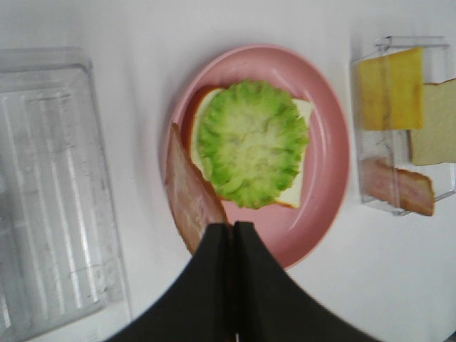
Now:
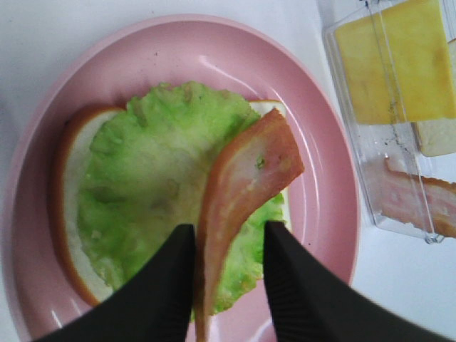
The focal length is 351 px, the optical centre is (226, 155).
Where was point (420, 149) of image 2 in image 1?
[411, 159]
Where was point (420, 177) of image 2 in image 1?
[395, 168]
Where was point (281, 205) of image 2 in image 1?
[298, 163]
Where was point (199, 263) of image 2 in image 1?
moved
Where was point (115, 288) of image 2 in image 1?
[208, 174]
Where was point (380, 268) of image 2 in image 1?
[361, 233]
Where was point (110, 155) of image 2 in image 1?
[217, 110]
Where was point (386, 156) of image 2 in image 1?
[377, 153]
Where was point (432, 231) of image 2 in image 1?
[398, 207]
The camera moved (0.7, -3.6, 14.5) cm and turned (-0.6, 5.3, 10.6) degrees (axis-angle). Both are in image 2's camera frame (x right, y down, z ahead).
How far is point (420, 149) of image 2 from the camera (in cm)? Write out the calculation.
Match in image 1: (411, 159)
Lens distortion: small
Without the rotation = (411, 159) rotated by (0.6, -5.3, -10.6) degrees = (369, 125)
Shift in x = 369 − 420 = -51 px
Pixels from centre = 369 − 226 = 143 px
Depth = (focal length × move right − pixels from centre × move ahead) / shift = (351 × 0.7 − 143 × 14.5) / (-51) = (245.7 − 2073.5) / (-51) = -1827.8 / (-51) = 35.8 cm
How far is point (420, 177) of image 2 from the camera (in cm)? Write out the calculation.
Match in image 1: (395, 168)
Lens distortion: small
Without the rotation = (395, 168) rotated by (0.6, -5.3, -10.6) degrees = (356, 137)
Shift in x = 356 − 420 = -64 px
Pixels from centre = 356 − 226 = 130 px
Depth = (focal length × move right − pixels from centre × move ahead) / shift = (351 × 0.7 − 130 × 14.5) / (-64) = (245.7 − 1885) / (-64) = -1639.3 / (-64) = 25.6 cm
